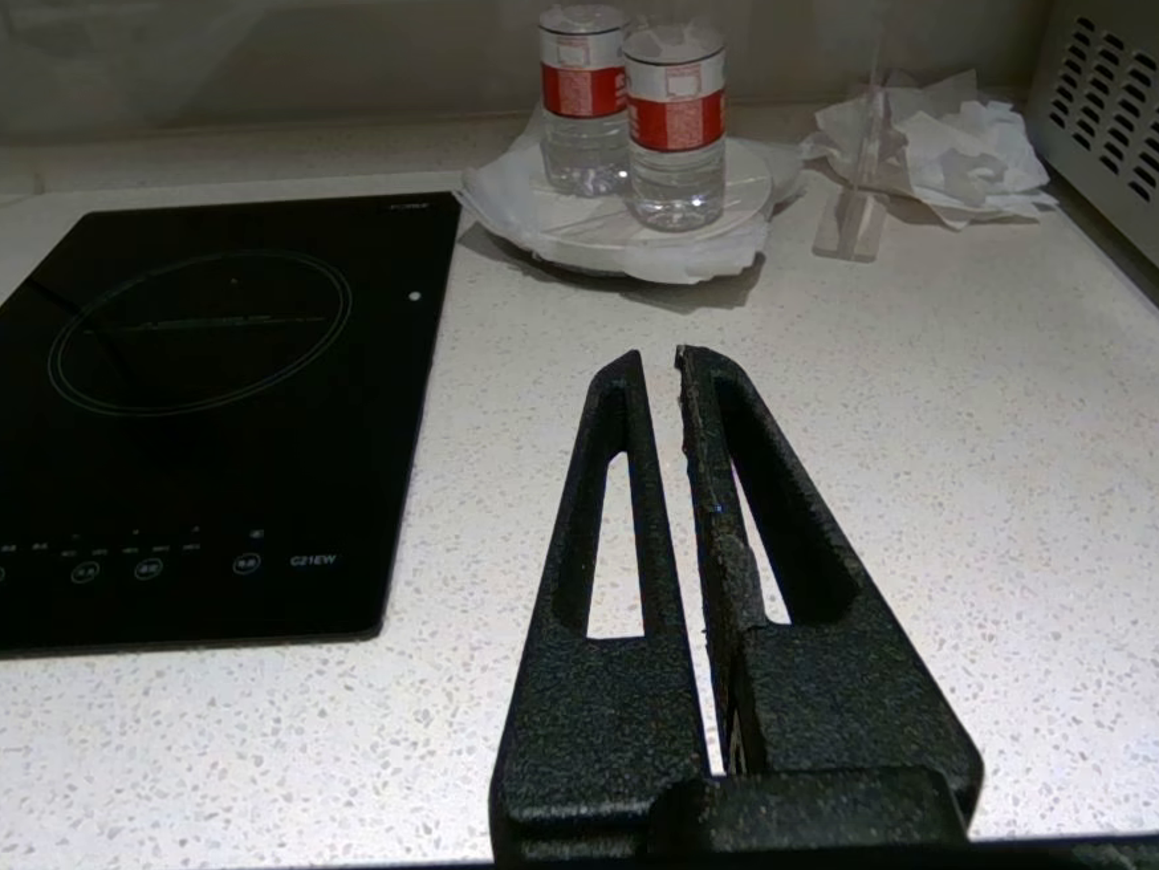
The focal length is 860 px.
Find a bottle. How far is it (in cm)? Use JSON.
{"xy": [676, 49], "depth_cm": 50.9}
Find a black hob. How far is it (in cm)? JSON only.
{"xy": [129, 487], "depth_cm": 44.8}
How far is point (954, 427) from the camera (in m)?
0.470
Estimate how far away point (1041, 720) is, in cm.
33.6
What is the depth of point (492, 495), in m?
0.440
